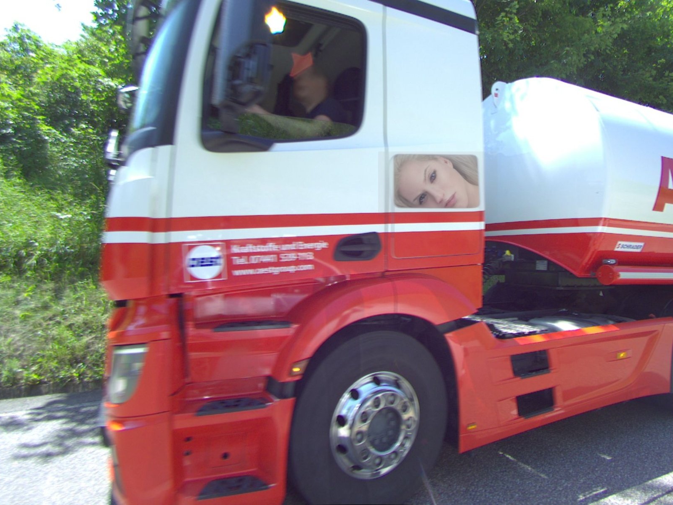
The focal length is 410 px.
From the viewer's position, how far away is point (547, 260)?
4.68 meters

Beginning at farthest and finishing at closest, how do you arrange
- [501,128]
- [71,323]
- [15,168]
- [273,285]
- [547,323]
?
[15,168] → [71,323] → [547,323] → [501,128] → [273,285]

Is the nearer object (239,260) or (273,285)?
(273,285)

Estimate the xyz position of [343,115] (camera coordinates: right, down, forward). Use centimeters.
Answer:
(4, -74, 233)

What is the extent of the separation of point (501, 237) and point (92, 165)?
781 cm

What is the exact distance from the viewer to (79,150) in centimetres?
828

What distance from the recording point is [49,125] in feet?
28.7

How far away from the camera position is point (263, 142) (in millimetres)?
2394

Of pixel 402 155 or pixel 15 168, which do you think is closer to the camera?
pixel 402 155

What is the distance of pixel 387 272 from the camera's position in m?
2.48

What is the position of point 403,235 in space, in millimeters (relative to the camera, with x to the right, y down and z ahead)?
(414, -99, 2531)

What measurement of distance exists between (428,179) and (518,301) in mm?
1034

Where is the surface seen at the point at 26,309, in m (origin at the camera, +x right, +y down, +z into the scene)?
(-3.87, 0.69, 5.48)

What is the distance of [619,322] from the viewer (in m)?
3.33

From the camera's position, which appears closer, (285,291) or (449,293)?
(285,291)

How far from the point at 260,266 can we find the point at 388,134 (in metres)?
1.30

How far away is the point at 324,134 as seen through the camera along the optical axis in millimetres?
2327

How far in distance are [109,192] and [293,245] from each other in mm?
6731

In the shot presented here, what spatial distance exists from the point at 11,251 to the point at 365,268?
19.9 feet

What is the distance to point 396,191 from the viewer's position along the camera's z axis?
251 centimetres

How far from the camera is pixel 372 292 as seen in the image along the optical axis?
268 centimetres

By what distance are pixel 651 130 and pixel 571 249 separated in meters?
1.28

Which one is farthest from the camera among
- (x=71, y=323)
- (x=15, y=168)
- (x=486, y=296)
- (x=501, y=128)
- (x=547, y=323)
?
(x=15, y=168)
